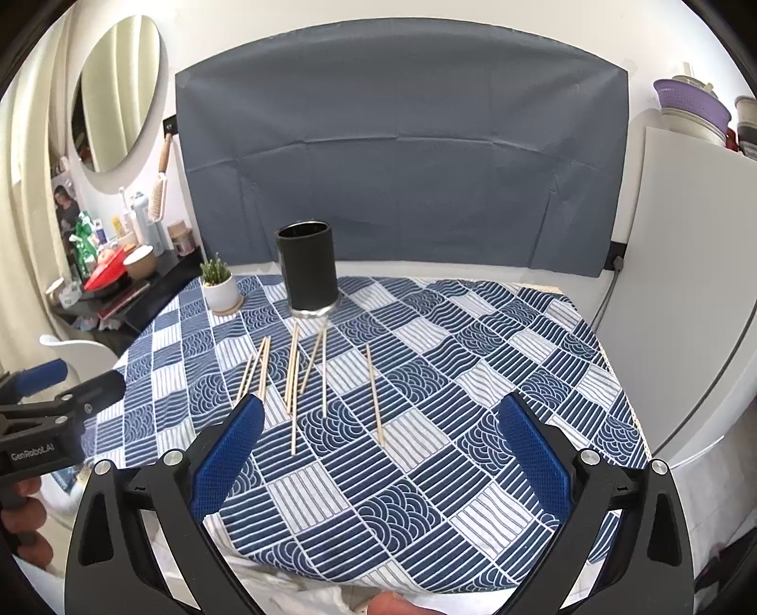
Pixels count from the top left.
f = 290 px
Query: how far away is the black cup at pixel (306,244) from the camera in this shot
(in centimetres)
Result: around 47.7 cm
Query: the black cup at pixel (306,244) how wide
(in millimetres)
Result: around 99 mm
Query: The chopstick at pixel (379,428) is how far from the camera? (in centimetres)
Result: around 35.6 cm
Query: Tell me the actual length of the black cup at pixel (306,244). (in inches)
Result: around 7.5 in
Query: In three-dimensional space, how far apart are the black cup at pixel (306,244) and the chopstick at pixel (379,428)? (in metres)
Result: around 0.319 m
